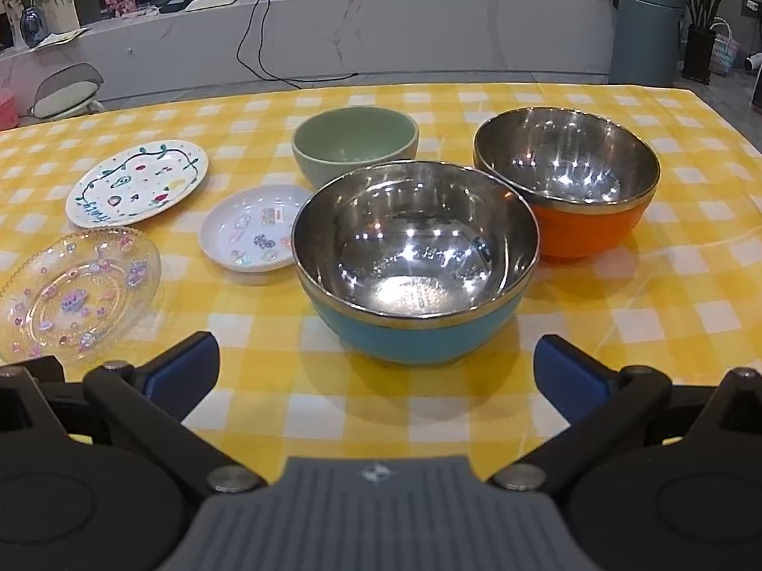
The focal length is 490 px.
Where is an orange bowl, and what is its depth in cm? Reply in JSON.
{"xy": [569, 179], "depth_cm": 32.9}
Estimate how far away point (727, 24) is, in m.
1.619
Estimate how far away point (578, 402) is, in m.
0.103
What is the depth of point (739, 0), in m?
1.609
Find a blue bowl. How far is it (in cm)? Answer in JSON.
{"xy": [416, 250], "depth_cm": 28.2}
